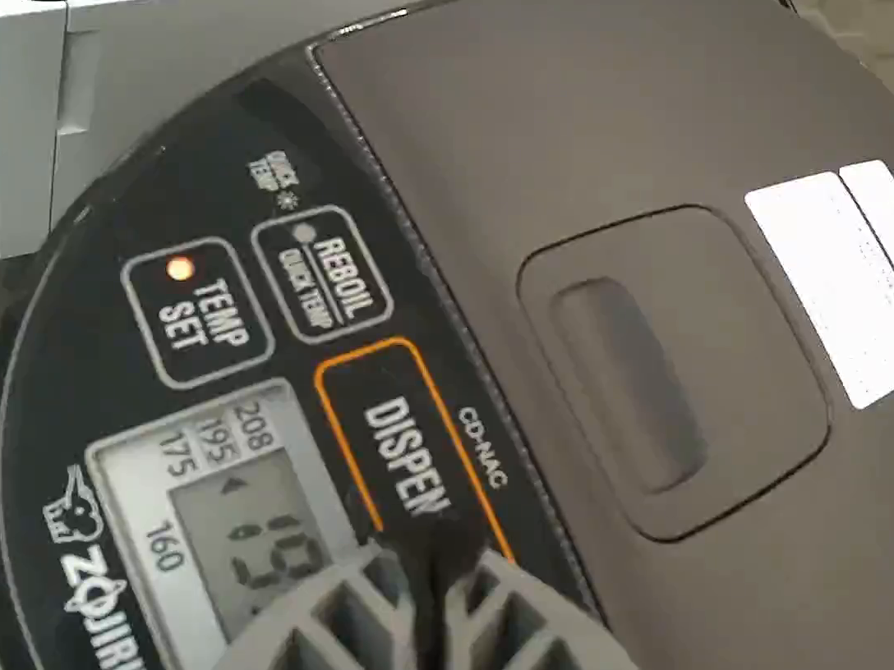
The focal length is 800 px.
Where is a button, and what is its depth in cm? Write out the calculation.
Position in the image: (406, 455)
Edge pixels: (358, 488), (461, 442)
Span in pixels = √((461 − 358)² + (488 − 442)²) = 113 px
True span ≈ 1.8 cm
Depth = focal length × true span / span in pixels = 800 × 1.8 / 113 = 12.7 cm
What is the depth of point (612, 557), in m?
0.13
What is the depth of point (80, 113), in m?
0.31
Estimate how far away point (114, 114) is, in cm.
31.7
